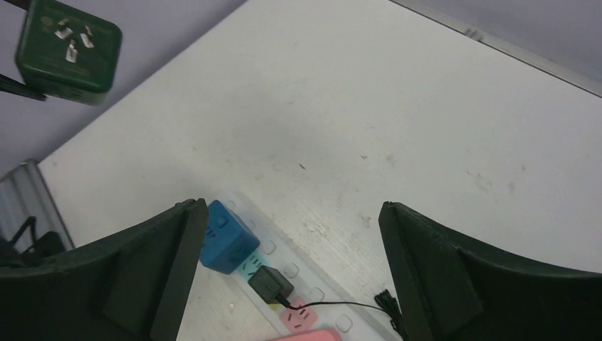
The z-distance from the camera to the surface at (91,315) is 7 centimetres.
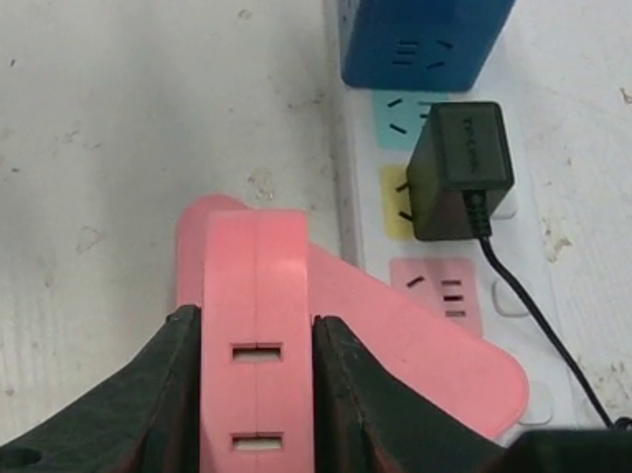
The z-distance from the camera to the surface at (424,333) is 24 centimetres.
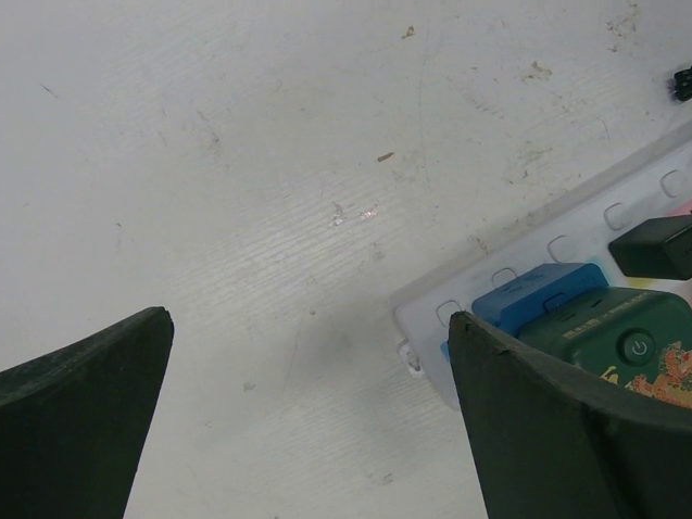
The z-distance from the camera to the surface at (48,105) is 34 centimetres.
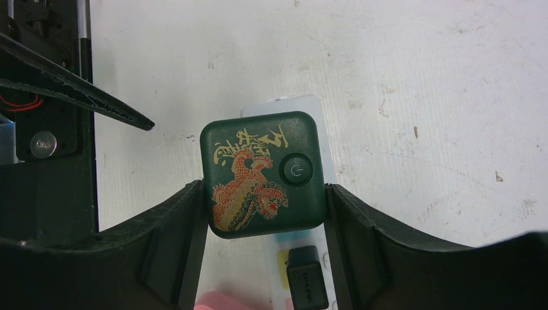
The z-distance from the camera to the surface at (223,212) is 13 centimetres.
